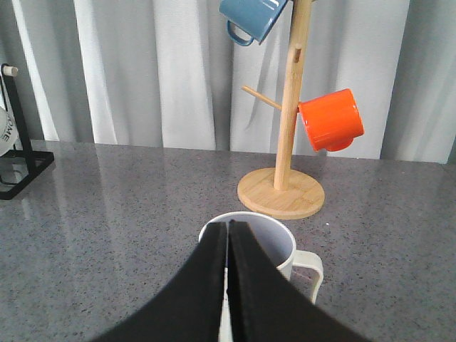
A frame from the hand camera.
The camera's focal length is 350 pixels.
Is the cup at (331, 119)'s width under 4 cm? True or false?
false
Tell me the distance between the camera and the cup at (331, 119). Answer in a sentence.
The cup at (331, 119) appears at a camera distance of 45.1 cm.
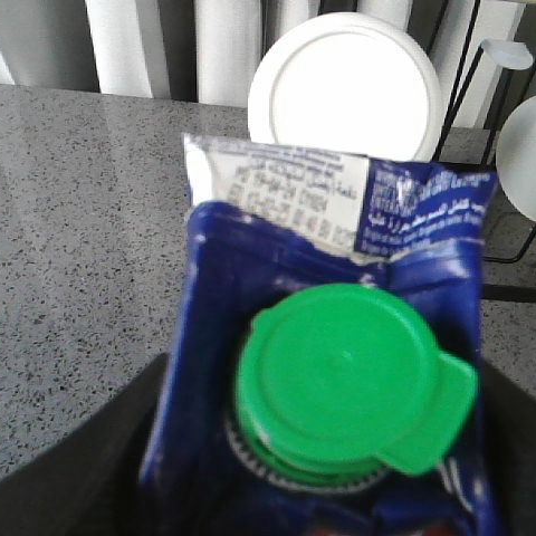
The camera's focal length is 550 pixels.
Is the round green cap's width under 6 cm? True or false?
true
Tell me the distance between the camera and the round green cap. Answer in a sentence.
The round green cap appears at a camera distance of 8.0 cm.
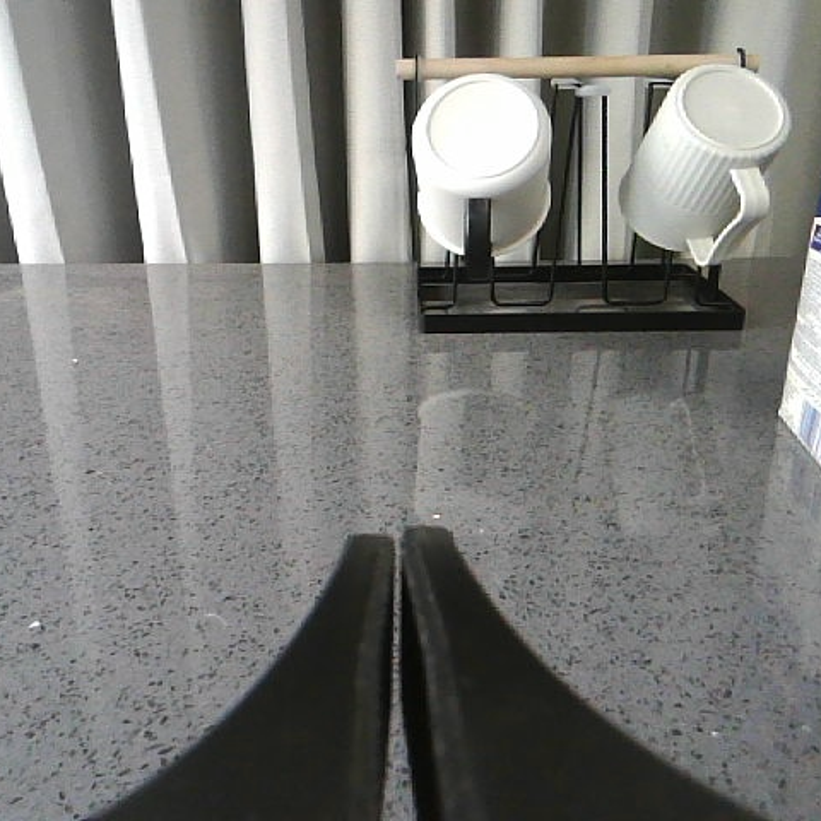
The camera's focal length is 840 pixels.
Tell me the distance between the camera and the cup at (693, 192). Answer in a sentence.
The cup at (693, 192) appears at a camera distance of 52.4 cm.
